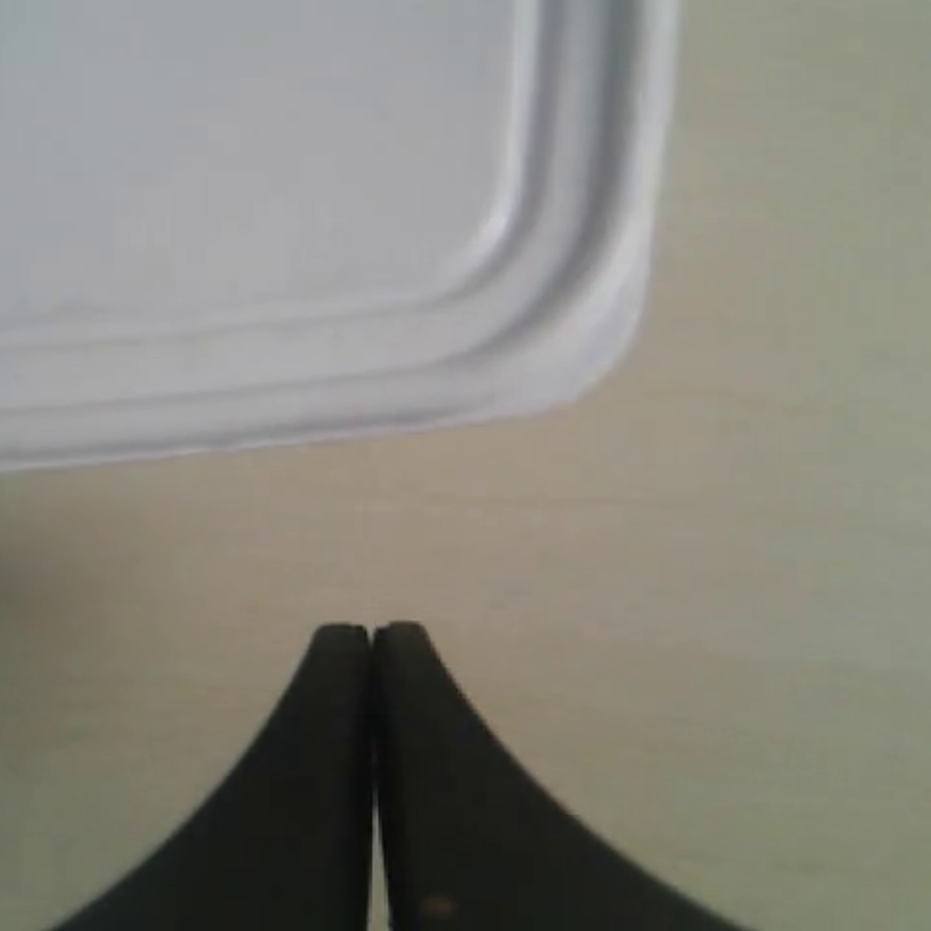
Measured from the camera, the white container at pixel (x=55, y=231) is 17 centimeters away.
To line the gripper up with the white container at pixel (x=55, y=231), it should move 6 centimeters left and 5 centimeters up.
